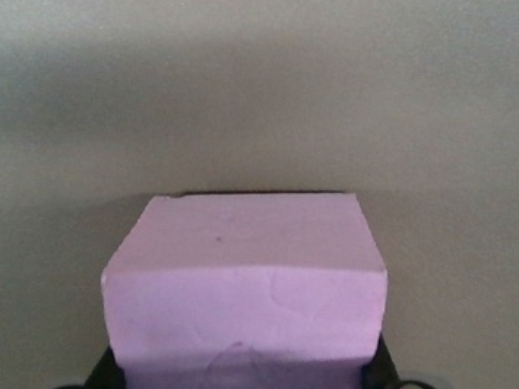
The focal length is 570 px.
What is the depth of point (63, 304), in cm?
20.0
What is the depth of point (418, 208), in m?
0.183
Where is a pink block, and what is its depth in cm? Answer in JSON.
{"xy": [244, 300], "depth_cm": 11.9}
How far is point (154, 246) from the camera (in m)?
0.129
